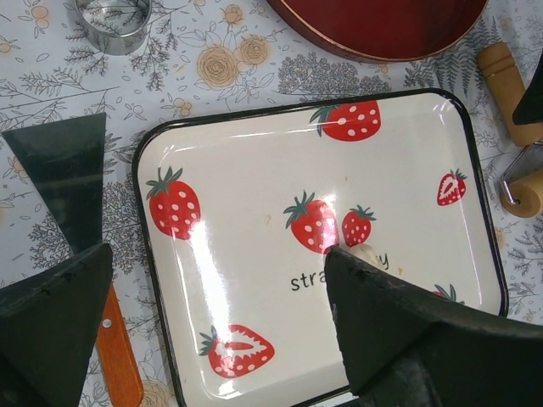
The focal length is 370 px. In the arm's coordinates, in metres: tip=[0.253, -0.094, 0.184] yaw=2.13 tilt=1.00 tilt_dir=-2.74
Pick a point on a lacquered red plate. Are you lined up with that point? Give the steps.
Lacquered red plate: at (367, 30)
Spot straight below the gripper: (170, 249)
Gap right in the picture ≈ 0.198 m
Gap up in the picture ≈ 0.225 m
Picture right, in the arm's axes = (cos(yaw), sin(yaw)) = (cos(2.13), sin(2.13)) = (-0.531, 0.848)
Picture up, in the arm's axes = (-sin(yaw), cos(yaw)) = (-0.848, -0.531)
Move = gap right × picture right + gap up × picture up = 0.198 × (-0.531, 0.848) + 0.225 × (-0.848, -0.531) = (-0.296, 0.048) m
Goal = tip + move = (0.253, -0.094) + (-0.296, 0.048) = (-0.043, -0.046) m
Distance to move = √((-0.296)² + 0.048²) = 0.300 m
Lined up (within 0.02 m)? 0.300 ≥ 0.02, so no
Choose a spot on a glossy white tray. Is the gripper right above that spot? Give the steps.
Glossy white tray: at (227, 169)
Spot straight below the gripper: (170, 249)
Gap right in the picture ≈ 0.050 m
Gap up in the picture ≈ 0.072 m
Picture right, in the arm's axes = (cos(yaw), sin(yaw)) = (cos(2.13), sin(2.13)) = (-0.531, 0.848)
Picture up, in the arm's axes = (-sin(yaw), cos(yaw)) = (-0.848, -0.531)
Move = gap right × picture right + gap up × picture up = 0.050 × (-0.531, 0.848) + 0.072 × (-0.848, -0.531) = (-0.088, 0.004) m
Goal = tip + move = (0.253, -0.094) + (-0.088, 0.004) = (0.165, -0.090) m
Distance to move = √((-0.088)² + 0.004²) = 0.088 m
Lined up (within 0.02 m)? 0.088 ≥ 0.02, so no
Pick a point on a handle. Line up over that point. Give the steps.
Handle: at (497, 64)
Spot straight below the gripper: (170, 249)
Gap right in the picture ≈ 0.344 m
Gap up in the picture ≈ 0.199 m
Picture right, in the arm's axes = (cos(yaw), sin(yaw)) = (cos(2.13), sin(2.13)) = (-0.531, 0.848)
Picture up, in the arm's axes = (-sin(yaw), cos(yaw)) = (-0.848, -0.531)
Move = gap right × picture right + gap up × picture up = 0.344 × (-0.531, 0.848) + 0.199 × (-0.848, -0.531) = (-0.351, 0.186) m
Goal = tip + move = (0.253, -0.094) + (-0.351, 0.186) = (-0.098, 0.092) m
Distance to move = √((-0.351)² + 0.186²) = 0.397 m
Lined up to begin with (within 0.02 m)? 0.397 ≥ 0.02, so no
